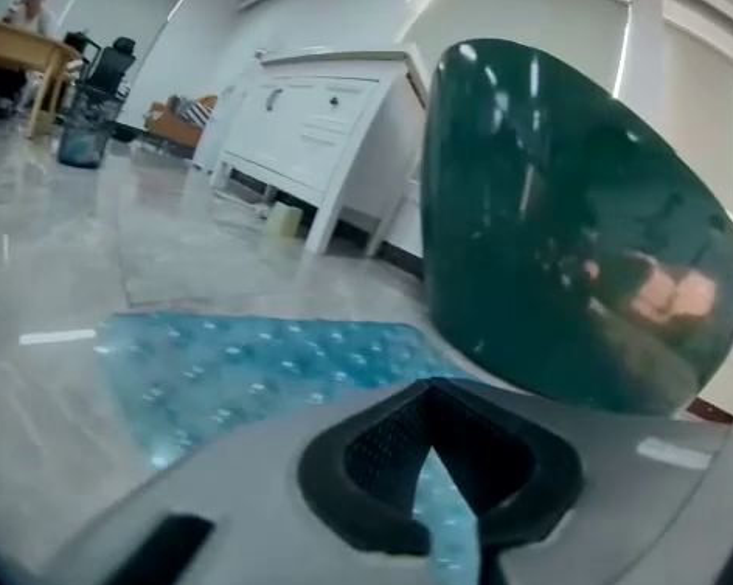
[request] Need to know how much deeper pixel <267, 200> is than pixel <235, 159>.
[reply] 47.3 centimeters.
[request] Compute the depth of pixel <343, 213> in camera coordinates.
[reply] 123.1 centimeters.
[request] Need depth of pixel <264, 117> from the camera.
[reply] 92.0 centimeters.
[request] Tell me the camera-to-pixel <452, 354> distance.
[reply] 48.0 centimeters.
